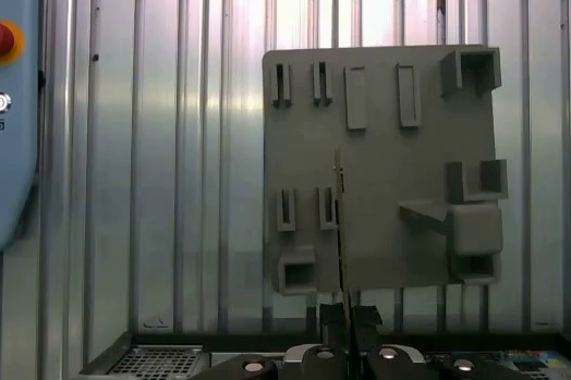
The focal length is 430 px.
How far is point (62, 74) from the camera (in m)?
0.39
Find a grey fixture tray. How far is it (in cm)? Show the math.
Position in the image: (404, 111)
Edges: (265, 173), (505, 164)
Size in pixels = √((505 - 265)² + (173 - 164)²) = 240 px
Real size ≈ 20.4 cm
Depth = focal length · real size / size in pixels = 430 · 20.4 / 240 = 36.5 cm
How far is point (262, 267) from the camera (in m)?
0.39
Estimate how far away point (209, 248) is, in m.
0.39
